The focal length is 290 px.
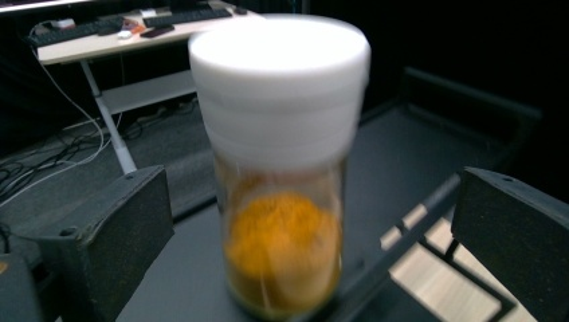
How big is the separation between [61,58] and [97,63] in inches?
19.89

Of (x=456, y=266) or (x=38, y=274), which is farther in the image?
(x=456, y=266)

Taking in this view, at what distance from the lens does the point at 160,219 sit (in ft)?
0.281

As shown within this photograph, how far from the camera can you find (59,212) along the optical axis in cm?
142.0

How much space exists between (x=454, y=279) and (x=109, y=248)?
0.582m

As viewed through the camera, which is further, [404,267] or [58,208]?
[58,208]

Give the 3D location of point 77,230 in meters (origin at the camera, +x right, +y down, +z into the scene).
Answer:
(-0.042, 0.014, 0.059)

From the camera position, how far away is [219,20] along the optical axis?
143.2 cm

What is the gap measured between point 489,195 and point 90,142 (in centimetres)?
219.0

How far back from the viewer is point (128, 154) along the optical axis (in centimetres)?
167.6

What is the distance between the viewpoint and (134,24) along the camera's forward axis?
1342 millimetres

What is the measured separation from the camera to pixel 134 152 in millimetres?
1780

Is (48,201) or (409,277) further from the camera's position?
(48,201)

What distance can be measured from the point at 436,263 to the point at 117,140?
5.613 feet

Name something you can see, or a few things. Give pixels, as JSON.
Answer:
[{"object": "jar", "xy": [282, 254]}]

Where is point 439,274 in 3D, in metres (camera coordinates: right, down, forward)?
(0.273, 0.199, 0.510)

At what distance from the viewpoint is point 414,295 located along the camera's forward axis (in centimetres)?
48.0

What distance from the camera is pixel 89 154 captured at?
5.751 ft
